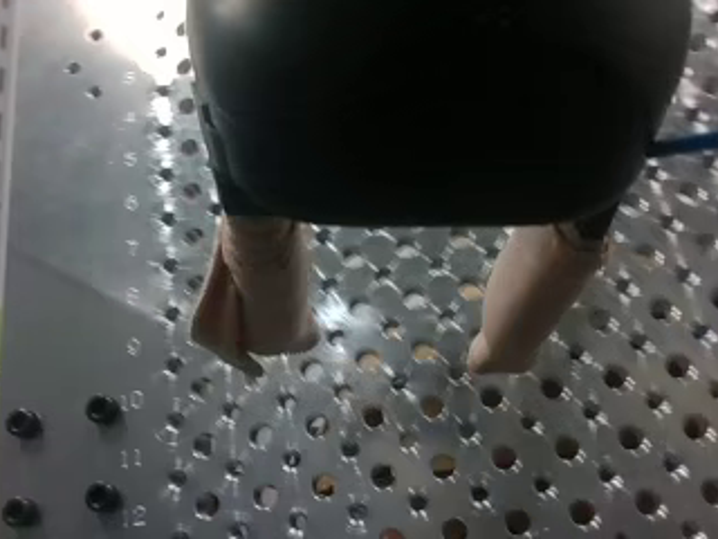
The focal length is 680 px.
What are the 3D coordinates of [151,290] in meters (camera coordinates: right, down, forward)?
(-0.078, 0.008, 0.258)

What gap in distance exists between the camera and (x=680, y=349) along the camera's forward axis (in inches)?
8.76

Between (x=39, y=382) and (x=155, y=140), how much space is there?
105mm

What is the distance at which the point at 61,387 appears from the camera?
0.249 metres

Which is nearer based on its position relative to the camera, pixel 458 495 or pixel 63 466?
pixel 458 495

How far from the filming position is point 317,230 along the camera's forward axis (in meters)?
0.257

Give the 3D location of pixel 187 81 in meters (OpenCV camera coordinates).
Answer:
(-0.072, -0.079, 0.291)

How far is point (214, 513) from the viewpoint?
0.226 metres

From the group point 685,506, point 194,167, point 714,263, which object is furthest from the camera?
point 194,167

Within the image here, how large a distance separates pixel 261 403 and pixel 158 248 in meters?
0.075

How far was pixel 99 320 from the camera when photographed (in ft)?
0.842

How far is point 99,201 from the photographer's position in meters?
0.276

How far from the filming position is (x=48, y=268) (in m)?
0.268

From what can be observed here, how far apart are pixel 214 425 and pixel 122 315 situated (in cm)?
5.7

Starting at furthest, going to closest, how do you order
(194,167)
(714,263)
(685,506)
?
(194,167) > (714,263) > (685,506)

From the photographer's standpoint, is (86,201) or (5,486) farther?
(86,201)

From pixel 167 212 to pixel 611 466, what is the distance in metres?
0.185

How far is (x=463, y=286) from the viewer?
241mm

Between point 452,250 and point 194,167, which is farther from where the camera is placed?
point 194,167

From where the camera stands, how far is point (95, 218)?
27.3cm

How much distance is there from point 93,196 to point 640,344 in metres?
0.214

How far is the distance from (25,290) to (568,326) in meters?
0.203

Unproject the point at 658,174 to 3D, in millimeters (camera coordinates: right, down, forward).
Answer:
(107, -34, 245)
